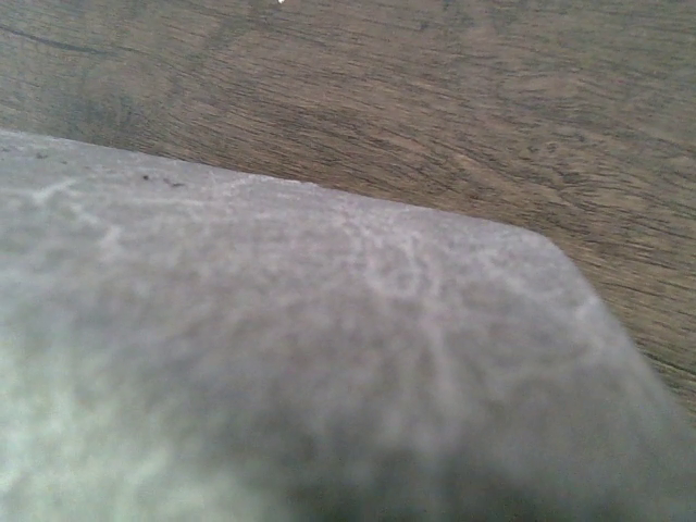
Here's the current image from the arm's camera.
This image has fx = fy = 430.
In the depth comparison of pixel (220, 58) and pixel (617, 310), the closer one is pixel (617, 310).
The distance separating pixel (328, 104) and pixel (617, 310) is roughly 7.6 cm.
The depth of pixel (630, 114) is 8.1 cm.
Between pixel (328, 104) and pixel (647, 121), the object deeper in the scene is pixel (328, 104).
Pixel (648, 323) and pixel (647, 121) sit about 3.9 cm from each other.
